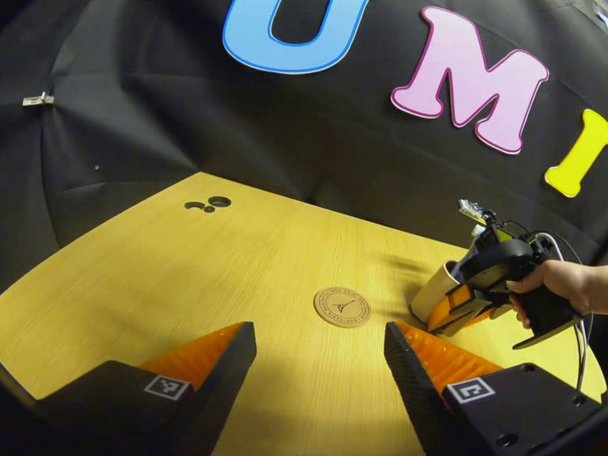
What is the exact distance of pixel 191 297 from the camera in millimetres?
314

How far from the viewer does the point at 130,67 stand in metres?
0.43

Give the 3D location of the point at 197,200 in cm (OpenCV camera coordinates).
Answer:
(-23.8, -6.7, 55.1)

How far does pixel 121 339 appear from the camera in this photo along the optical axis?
0.718ft

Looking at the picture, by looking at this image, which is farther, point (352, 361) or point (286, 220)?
point (286, 220)

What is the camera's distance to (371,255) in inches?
20.39

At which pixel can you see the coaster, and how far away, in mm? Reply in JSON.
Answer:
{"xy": [342, 306], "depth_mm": 366}

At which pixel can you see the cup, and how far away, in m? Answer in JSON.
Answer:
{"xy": [433, 292], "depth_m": 0.347}

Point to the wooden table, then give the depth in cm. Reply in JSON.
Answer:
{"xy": [168, 279], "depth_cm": 32.9}

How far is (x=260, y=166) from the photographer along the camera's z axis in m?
0.62

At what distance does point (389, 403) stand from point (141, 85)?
832mm

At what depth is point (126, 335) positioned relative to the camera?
0.23 metres

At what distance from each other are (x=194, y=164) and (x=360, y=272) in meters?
0.52

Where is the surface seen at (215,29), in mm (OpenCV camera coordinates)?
(-207, -481, 390)

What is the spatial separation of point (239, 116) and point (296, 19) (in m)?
0.28

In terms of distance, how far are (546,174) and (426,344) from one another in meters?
0.71

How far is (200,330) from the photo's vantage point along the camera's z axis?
27.4 cm

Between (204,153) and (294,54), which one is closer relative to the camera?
(294,54)

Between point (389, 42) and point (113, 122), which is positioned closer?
point (389, 42)

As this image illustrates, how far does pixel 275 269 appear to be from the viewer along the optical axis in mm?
413
